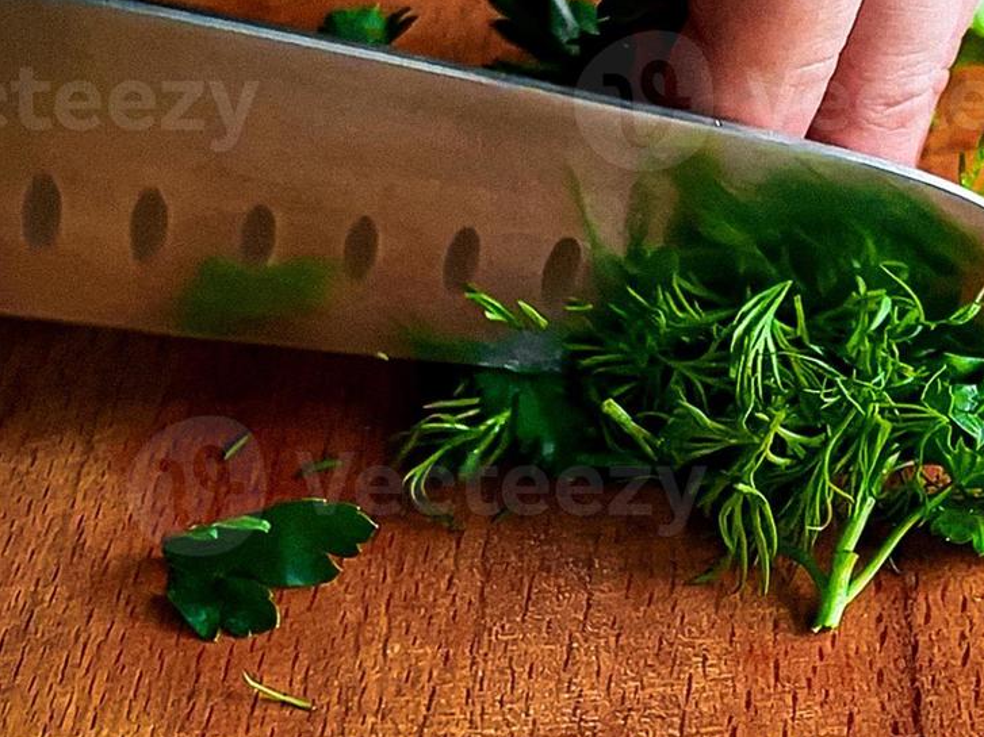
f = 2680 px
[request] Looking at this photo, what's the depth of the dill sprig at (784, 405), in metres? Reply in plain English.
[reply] The dill sprig at (784, 405) sits 0.301 m from the camera.
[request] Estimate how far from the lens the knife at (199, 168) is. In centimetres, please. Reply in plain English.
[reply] The depth of the knife at (199, 168) is 30.9 cm.
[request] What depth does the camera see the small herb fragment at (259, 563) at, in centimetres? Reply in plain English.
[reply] The small herb fragment at (259, 563) has a depth from the camera of 29.8 cm.
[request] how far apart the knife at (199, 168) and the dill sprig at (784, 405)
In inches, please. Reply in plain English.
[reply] From the knife at (199, 168) to the dill sprig at (784, 405) it is 2.9 in.
